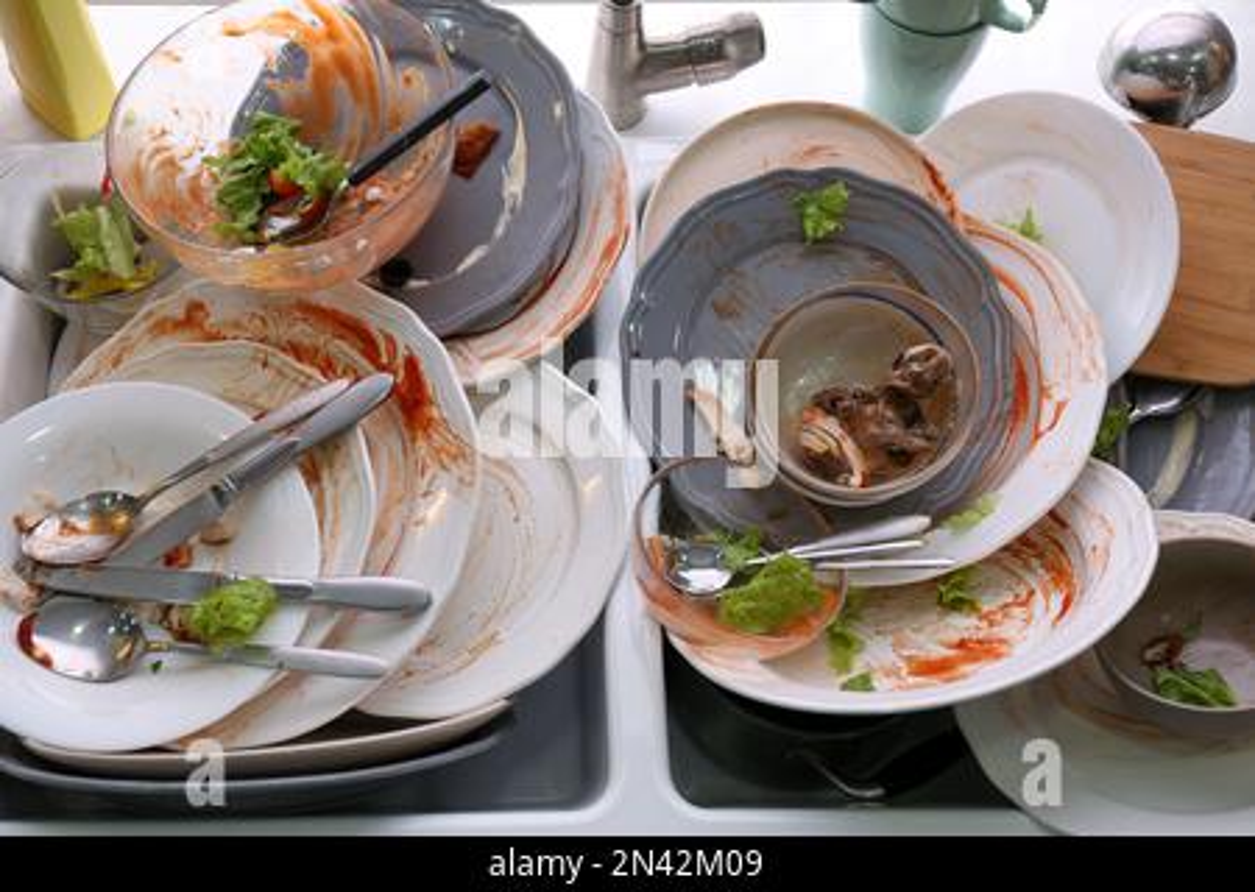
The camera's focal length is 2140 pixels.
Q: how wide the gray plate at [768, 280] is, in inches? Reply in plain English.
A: Maybe 8.9 in.
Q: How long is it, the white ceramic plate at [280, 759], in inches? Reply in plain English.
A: Best guess, 9.8 in.
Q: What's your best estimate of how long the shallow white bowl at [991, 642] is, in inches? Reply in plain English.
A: Around 9.9 in long.
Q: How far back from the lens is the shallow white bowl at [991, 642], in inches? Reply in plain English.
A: Estimated at 46.6 in.
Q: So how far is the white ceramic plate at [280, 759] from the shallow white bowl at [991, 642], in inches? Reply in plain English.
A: 15.4 in
